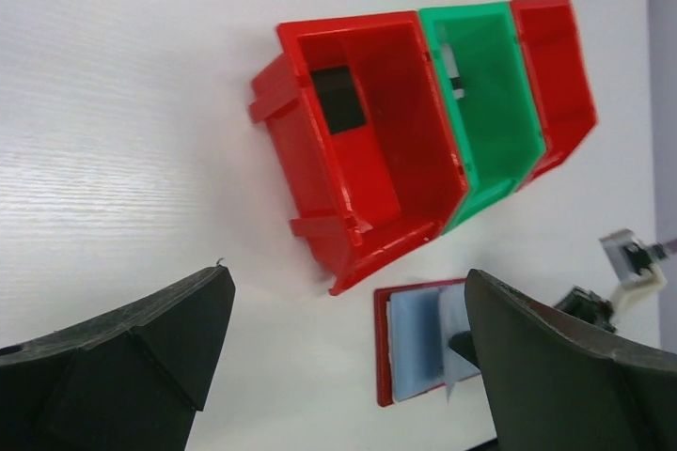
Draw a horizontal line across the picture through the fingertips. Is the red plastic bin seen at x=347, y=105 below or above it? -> above
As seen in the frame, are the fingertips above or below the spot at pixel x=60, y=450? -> above
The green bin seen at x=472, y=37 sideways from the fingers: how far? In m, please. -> right by 0.108
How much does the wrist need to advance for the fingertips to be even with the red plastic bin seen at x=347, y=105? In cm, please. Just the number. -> 21.7
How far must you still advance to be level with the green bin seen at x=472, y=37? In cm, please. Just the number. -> 30.5
